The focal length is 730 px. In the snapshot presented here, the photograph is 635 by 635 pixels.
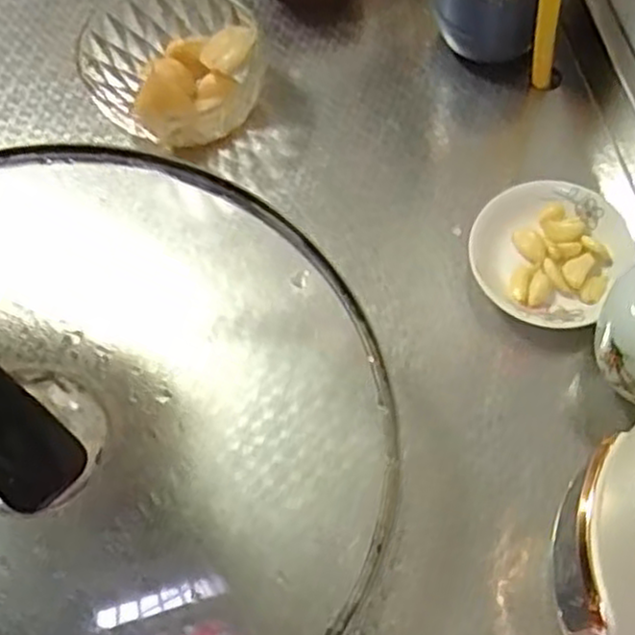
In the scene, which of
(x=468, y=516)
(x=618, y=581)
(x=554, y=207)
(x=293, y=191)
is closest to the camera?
(x=618, y=581)

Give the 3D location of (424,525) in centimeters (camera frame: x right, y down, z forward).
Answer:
(6.5, 12.4, 42.3)

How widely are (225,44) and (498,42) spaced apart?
0.196m

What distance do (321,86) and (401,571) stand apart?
0.369m

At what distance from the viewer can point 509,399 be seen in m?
0.457

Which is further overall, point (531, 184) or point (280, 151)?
point (280, 151)

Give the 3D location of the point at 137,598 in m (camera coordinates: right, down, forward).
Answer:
(-0.113, 0.186, 0.494)

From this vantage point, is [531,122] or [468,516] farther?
[531,122]

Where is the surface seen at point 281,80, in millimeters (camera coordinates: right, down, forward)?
(-20, -175, 580)

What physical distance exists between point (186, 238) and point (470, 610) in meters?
0.319

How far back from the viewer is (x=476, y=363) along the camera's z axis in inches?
18.51

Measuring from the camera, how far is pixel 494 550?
41.2cm

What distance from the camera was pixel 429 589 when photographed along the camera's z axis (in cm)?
40.6

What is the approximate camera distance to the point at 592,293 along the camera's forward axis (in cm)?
46.3

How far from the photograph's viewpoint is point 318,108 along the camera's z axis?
1.891ft

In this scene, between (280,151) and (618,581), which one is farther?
(280,151)

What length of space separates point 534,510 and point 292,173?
0.295 m

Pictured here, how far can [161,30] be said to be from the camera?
0.580 metres

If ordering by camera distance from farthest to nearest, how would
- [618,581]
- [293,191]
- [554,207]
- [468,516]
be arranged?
[293,191]
[554,207]
[468,516]
[618,581]

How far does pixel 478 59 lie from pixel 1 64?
0.356 meters

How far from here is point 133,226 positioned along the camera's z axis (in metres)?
0.557

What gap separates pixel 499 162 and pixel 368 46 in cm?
15.1

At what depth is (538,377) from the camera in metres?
0.463
